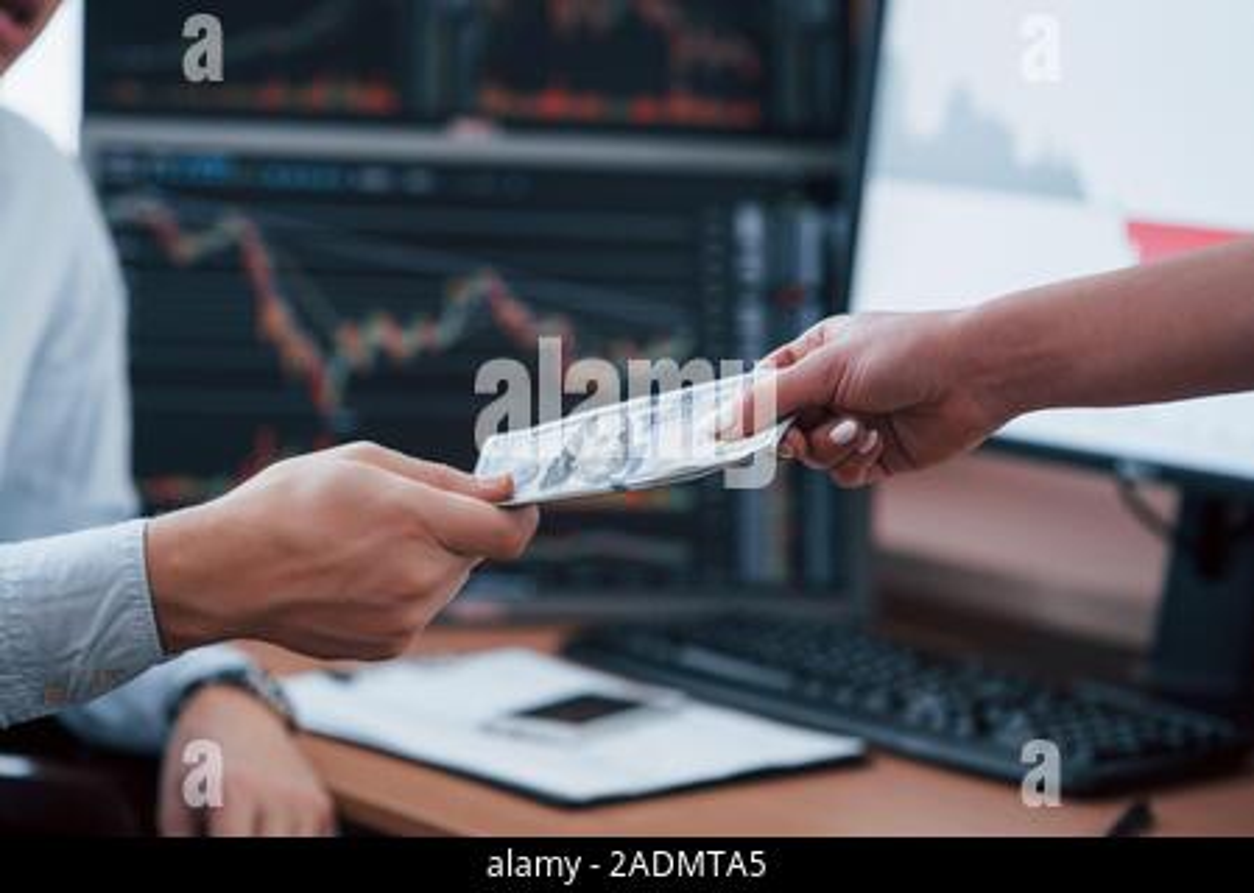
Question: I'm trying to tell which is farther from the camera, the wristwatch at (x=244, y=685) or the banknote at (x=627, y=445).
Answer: wristwatch

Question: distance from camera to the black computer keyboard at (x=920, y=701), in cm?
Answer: 163.9

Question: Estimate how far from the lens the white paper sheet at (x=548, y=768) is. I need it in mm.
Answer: 1559

